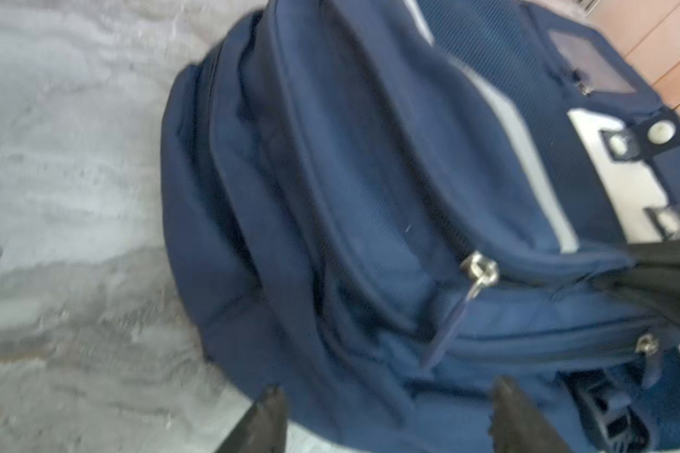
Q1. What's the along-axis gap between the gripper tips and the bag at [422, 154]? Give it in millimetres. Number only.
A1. 67

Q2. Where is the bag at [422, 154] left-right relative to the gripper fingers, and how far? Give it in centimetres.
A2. 1.4 right

